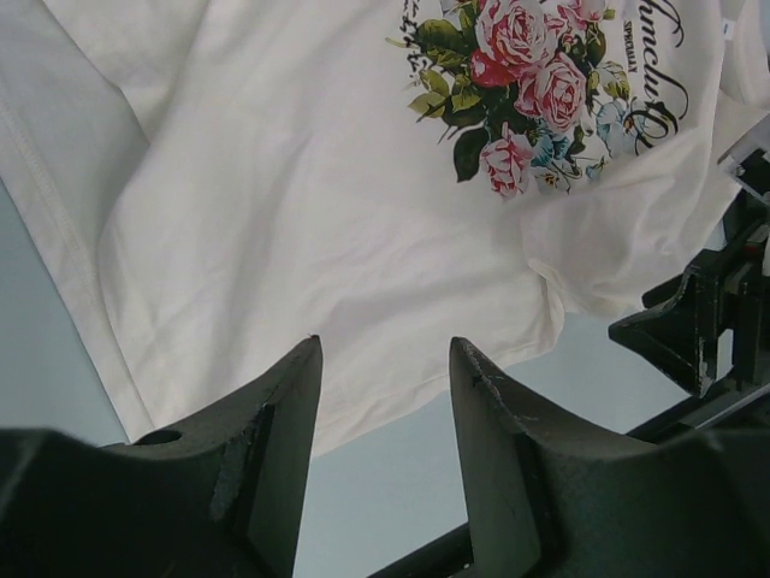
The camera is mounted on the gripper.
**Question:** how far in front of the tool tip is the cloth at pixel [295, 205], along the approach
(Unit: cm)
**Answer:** Around 16.7 centimetres to go.

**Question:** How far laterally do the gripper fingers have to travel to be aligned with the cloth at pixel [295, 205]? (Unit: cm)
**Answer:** For the cloth at pixel [295, 205]: 6.1 centimetres to the left.

